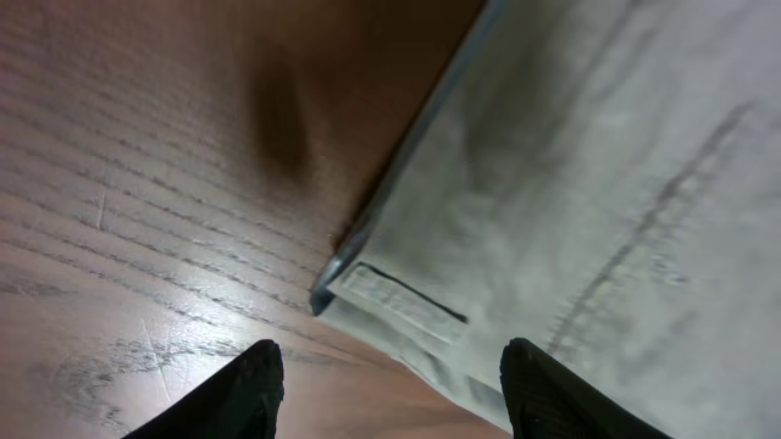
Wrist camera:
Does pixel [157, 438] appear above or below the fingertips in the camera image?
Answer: Below.
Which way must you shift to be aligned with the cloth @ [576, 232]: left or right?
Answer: Right.
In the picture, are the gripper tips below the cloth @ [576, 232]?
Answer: Yes.
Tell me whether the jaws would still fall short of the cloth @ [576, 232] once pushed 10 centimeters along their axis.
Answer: No.
